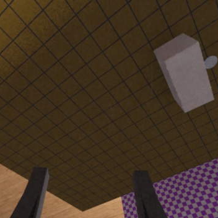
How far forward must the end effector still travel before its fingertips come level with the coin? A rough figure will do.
About 166 millimeters

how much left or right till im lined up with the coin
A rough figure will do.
Right 159 millimeters

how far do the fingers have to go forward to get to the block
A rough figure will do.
About 126 millimeters

